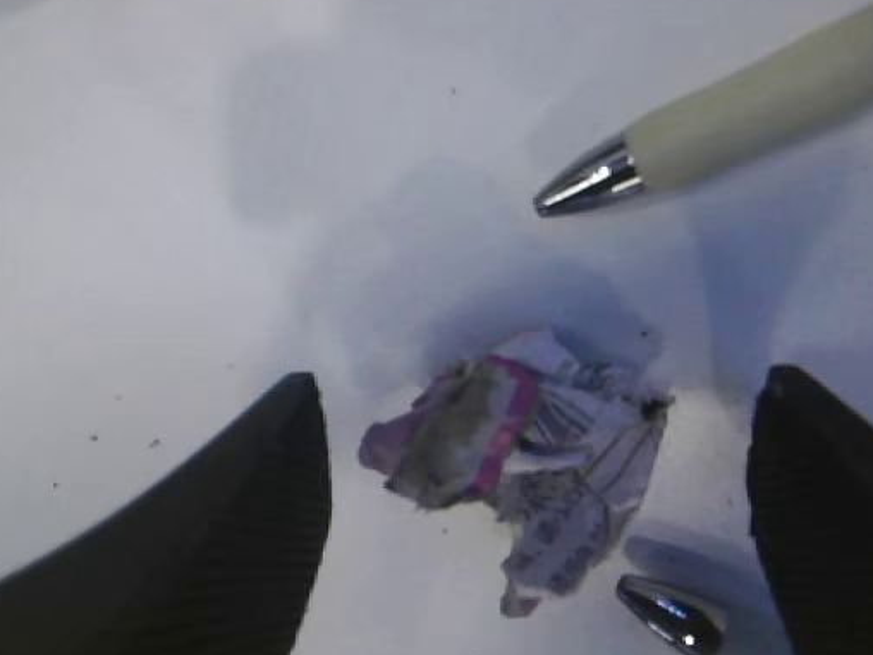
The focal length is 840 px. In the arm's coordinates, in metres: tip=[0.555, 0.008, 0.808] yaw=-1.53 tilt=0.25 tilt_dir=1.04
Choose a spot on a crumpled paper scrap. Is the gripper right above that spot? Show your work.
Crumpled paper scrap: pixel (514, 458)
Spot straight below the gripper: (533, 393)
Offset right in the image ≈ 0.000 m
Offset up in the image ≈ -0.004 m
Image right, in the arm's axes = (cos(yaw), sin(yaw)) = (cos(-1.53), sin(-1.53)) = (0.041, -0.999)
Image up, in the arm's axes = (-sin(yaw), cos(yaw)) = (0.999, 0.041)
Move = offset right * image right + offset up * image up = 0.000 * (0.041, -0.999) + (-0.004) * (0.999, 0.041) = (-0.004, 0.000) m
Target = tip + move = (0.555, 0.008) + (-0.004, 0.000) = (0.551, 0.008) m
Length of the move = sqrt((-0.004)^2 + 0.000^2) = 0.004 m
Lined up (within 0.02 m)? 0.004 < 0.02, so yes
